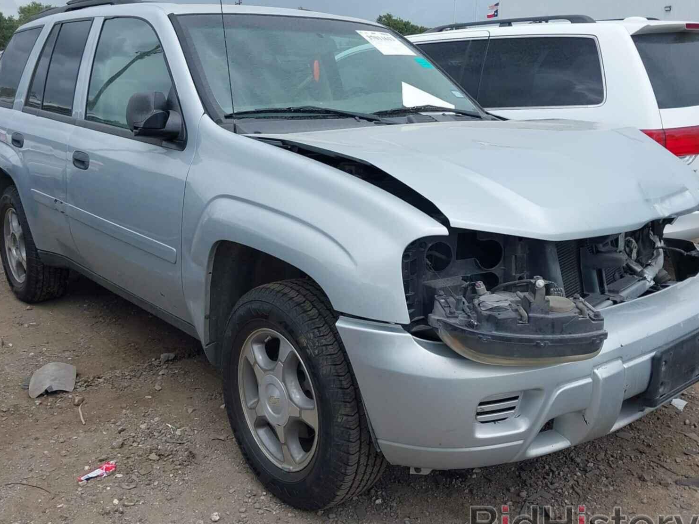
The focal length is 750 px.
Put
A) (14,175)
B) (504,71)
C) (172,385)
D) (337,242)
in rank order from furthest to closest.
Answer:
(504,71) → (14,175) → (172,385) → (337,242)

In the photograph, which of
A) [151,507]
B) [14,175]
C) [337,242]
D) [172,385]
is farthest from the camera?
[14,175]

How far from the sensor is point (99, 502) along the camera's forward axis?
2923mm

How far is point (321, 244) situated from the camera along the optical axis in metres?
2.44

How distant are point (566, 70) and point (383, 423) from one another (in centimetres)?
367

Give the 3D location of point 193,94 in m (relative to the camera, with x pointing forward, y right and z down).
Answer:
(3.19, -0.67, -0.72)

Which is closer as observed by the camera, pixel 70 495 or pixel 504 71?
pixel 70 495

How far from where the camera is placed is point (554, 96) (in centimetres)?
523

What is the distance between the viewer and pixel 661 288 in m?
2.99

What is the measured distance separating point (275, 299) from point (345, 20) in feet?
6.68

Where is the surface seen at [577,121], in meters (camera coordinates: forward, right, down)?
(3.86, 1.19, -0.73)

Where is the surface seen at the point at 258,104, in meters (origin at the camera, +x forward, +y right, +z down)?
(3.24, -0.40, -0.69)

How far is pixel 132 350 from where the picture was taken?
4395mm

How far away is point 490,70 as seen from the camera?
18.7 ft

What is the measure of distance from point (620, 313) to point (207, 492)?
5.60ft

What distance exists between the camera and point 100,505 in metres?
2.90

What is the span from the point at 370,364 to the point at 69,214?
246 centimetres

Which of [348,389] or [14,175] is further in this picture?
[14,175]

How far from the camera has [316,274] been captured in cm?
245

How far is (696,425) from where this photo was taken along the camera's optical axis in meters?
3.44

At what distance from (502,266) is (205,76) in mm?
1583

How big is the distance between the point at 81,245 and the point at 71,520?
5.60 ft

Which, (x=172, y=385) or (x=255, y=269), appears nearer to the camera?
(x=255, y=269)
